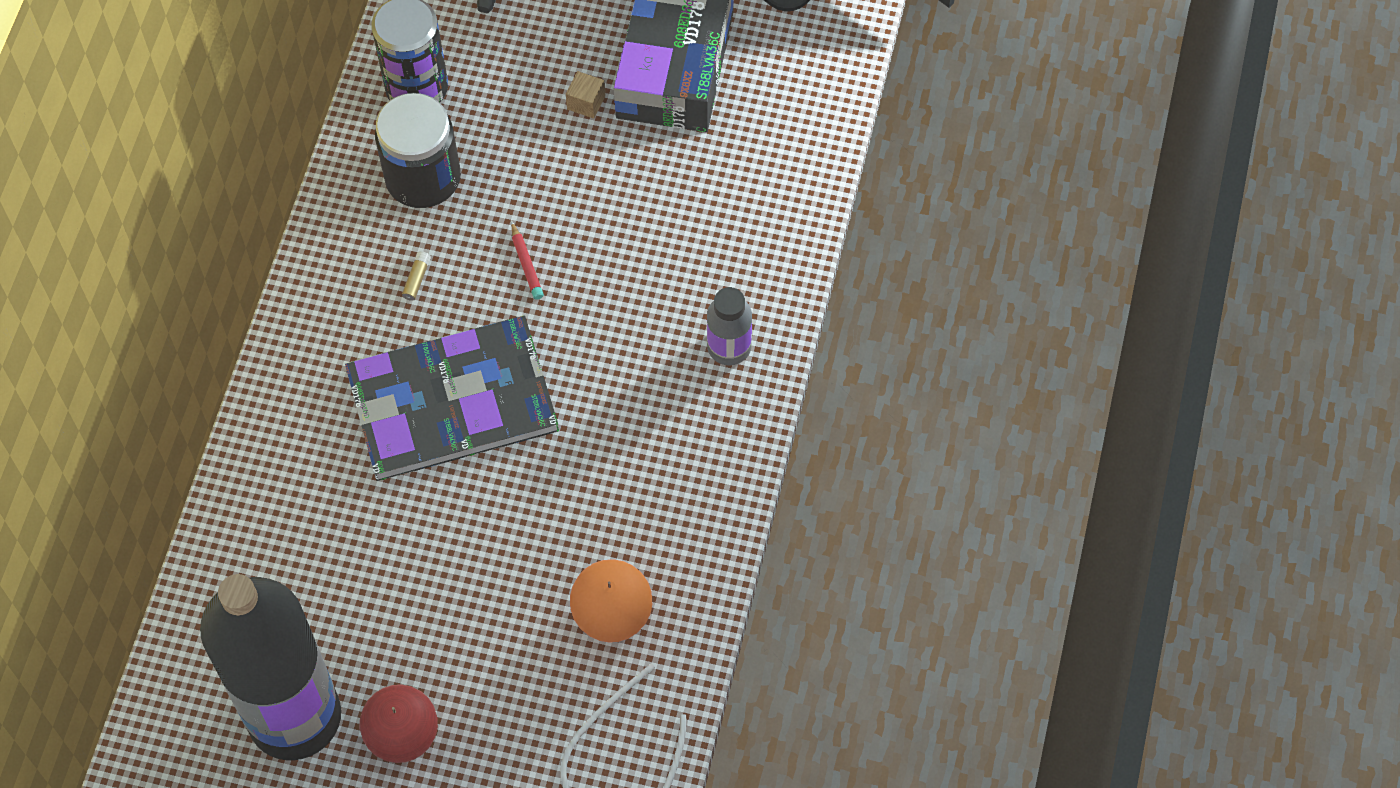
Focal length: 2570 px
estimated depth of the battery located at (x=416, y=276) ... 8 feet
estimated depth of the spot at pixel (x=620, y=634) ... 8 feet
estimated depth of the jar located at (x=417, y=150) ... 8 feet
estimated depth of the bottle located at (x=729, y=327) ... 8 feet
